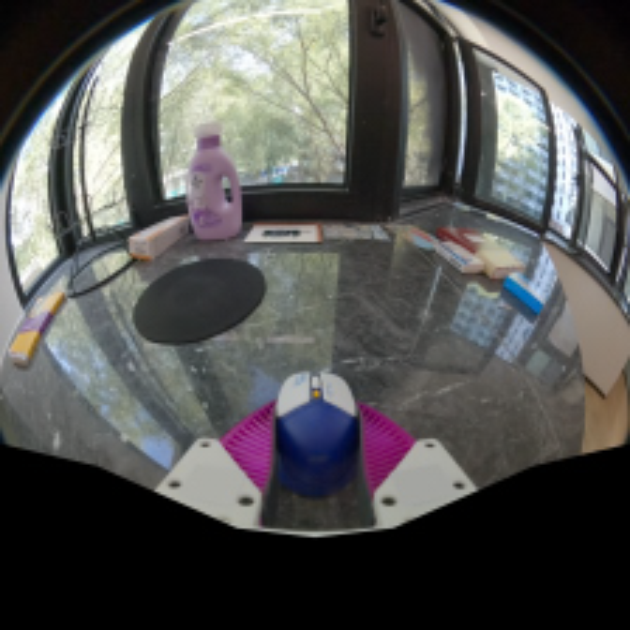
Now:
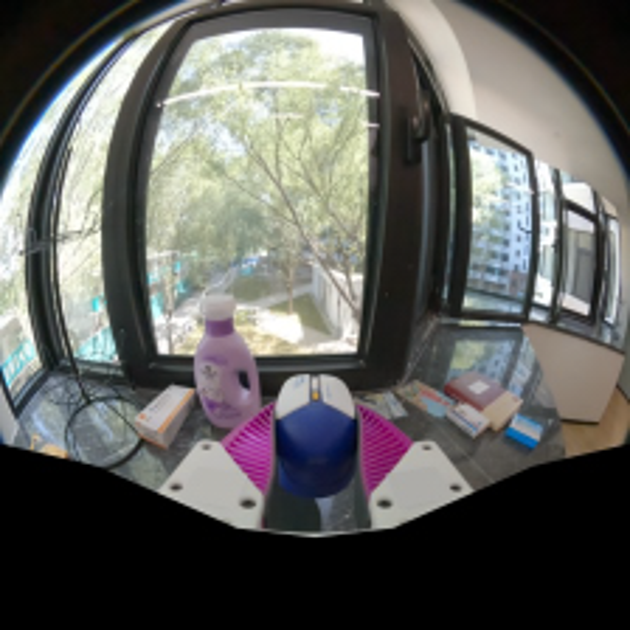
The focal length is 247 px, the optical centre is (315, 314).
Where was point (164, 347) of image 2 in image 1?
[170, 194]
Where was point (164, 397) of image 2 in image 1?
[159, 224]
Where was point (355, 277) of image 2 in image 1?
[340, 117]
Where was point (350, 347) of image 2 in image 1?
[337, 179]
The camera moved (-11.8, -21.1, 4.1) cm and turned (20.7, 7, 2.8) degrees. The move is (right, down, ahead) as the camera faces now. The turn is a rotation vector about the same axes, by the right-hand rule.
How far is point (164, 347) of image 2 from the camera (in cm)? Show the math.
Same point in image 1: (170, 194)
Lens distortion: too large to triangulate
Estimated depth ≈ 55.8 cm
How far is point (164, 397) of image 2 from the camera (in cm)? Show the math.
Same point in image 1: (159, 224)
Lens distortion: too large to triangulate
Estimated depth ≈ 44.6 cm
